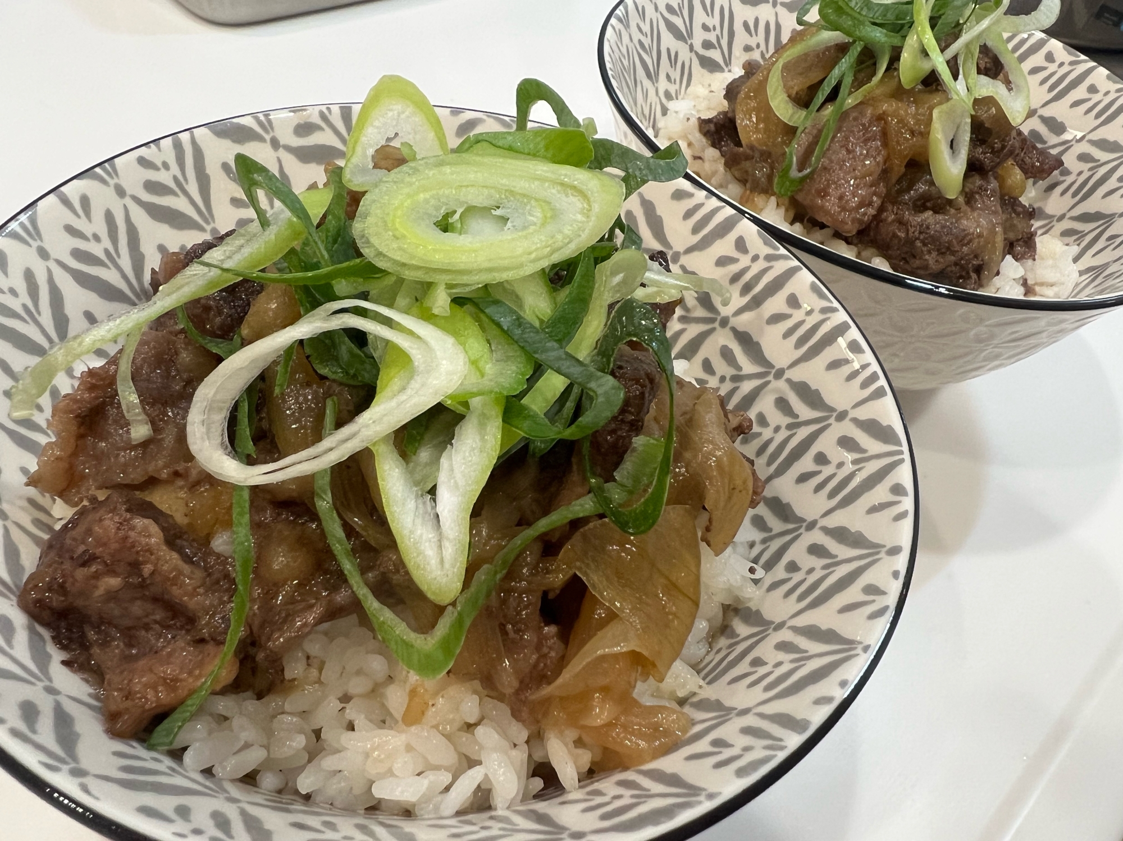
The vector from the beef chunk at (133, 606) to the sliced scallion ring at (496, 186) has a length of 3.1 inches.
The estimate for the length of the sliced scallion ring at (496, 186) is 1.5 inches.
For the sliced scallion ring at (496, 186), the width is 0.7 inches.
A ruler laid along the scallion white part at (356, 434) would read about 1.5 inches.
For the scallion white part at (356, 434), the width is 0.8 inches.
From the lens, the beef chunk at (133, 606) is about 5.9 inches away.
